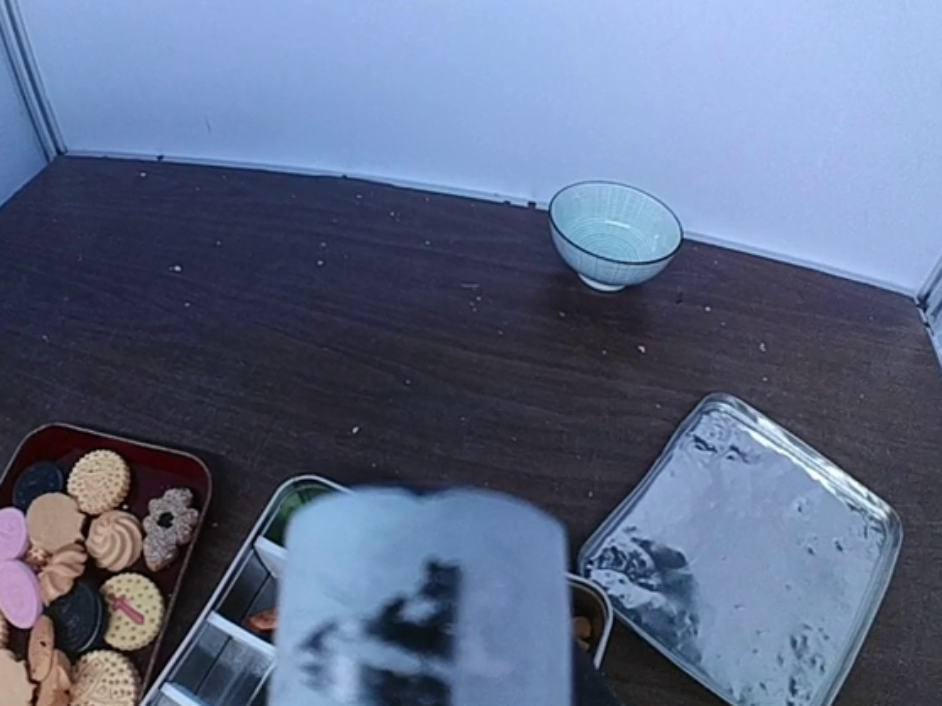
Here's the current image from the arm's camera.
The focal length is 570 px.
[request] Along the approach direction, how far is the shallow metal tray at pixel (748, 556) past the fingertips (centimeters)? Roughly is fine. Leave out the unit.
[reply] 16
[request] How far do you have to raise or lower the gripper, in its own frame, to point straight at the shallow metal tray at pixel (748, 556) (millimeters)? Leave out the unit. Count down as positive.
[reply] +165
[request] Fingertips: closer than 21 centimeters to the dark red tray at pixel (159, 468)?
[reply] No
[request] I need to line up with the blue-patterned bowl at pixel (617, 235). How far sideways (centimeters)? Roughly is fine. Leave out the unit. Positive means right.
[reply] +17
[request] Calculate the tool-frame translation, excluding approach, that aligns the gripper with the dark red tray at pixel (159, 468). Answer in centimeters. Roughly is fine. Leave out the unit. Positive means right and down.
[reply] (-18, +14)
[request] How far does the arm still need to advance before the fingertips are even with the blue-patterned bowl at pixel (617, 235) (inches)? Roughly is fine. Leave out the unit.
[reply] 16
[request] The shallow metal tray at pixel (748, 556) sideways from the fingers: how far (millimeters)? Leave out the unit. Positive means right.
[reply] +201
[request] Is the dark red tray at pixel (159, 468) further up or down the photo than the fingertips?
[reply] Up
